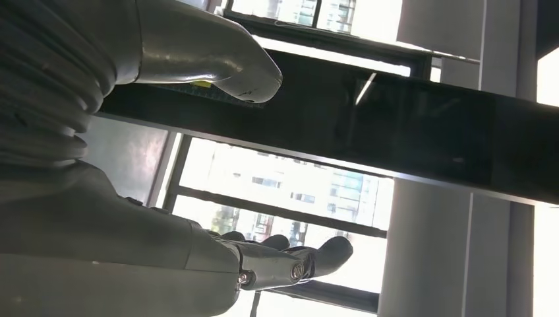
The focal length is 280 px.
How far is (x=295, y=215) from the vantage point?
5.704ft

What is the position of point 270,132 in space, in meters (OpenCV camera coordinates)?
(-0.011, -0.037, 0.346)

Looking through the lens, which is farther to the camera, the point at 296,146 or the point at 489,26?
the point at 489,26

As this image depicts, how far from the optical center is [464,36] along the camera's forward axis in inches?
67.82

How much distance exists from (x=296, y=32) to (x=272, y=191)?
1.052 meters

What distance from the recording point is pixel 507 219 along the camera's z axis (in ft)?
4.827

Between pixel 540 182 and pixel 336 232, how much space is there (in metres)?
1.429

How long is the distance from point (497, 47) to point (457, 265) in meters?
1.227

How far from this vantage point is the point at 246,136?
1.139ft

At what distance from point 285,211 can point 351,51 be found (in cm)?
111.5

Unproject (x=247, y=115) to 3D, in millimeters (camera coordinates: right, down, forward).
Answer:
(-40, -58, 353)

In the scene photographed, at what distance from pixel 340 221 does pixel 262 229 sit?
47.9cm

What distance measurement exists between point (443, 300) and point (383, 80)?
1.489 metres

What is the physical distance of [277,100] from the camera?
0.355 m

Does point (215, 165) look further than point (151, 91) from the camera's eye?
Yes

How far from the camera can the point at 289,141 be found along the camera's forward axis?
342mm

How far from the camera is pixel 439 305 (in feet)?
4.609

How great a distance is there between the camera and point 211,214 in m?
1.787

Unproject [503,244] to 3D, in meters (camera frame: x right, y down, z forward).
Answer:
(1.154, 0.420, 1.450)

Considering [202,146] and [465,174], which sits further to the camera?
[202,146]

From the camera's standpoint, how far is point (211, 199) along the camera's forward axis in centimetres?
179.6
